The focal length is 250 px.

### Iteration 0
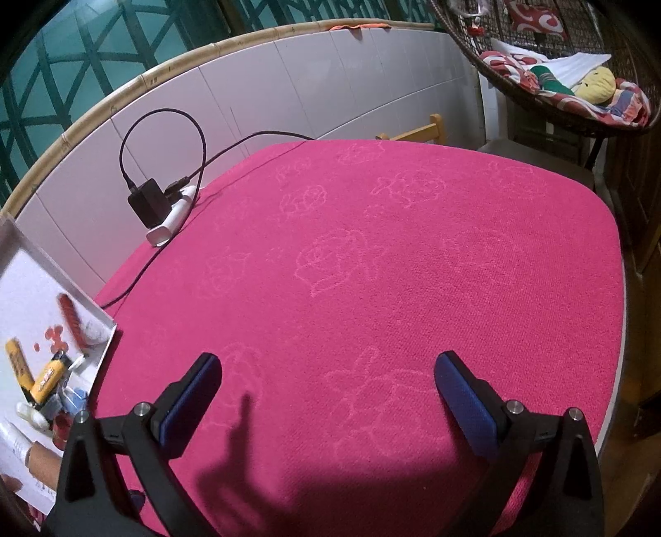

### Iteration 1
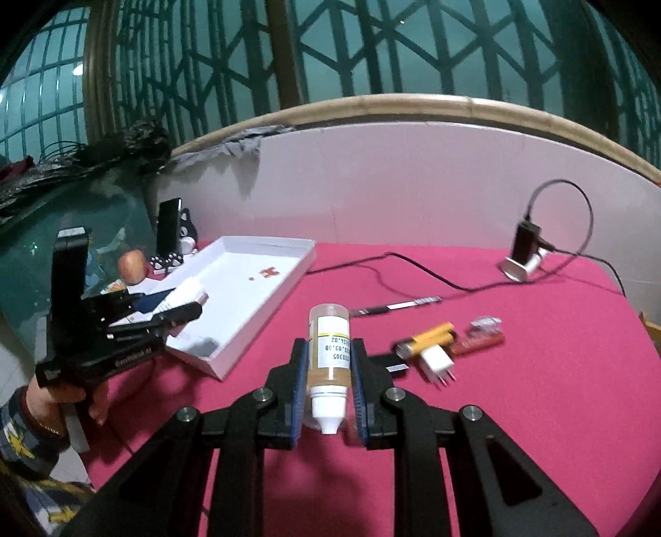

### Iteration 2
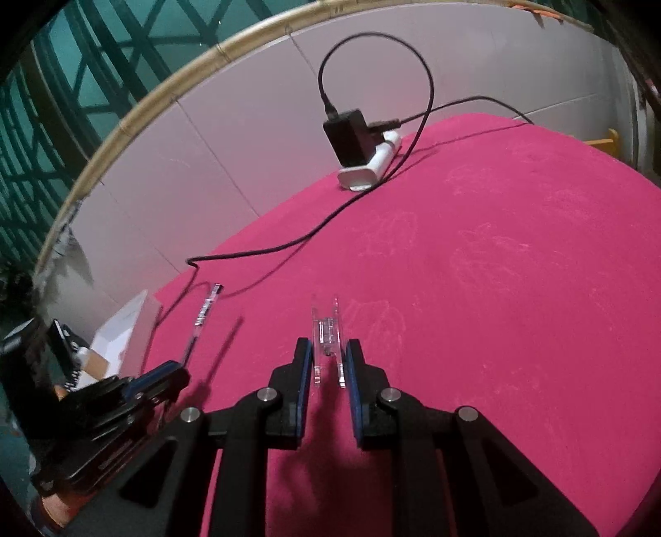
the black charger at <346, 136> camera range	266 mm
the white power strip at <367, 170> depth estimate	288 mm
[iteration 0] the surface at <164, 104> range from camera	316 mm
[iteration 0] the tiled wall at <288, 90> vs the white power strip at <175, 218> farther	The tiled wall
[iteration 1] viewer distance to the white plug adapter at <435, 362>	240 mm
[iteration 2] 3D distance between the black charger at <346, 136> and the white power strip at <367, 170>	50 mm
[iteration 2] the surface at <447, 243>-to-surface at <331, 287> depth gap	31 mm
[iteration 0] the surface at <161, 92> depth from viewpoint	299 mm
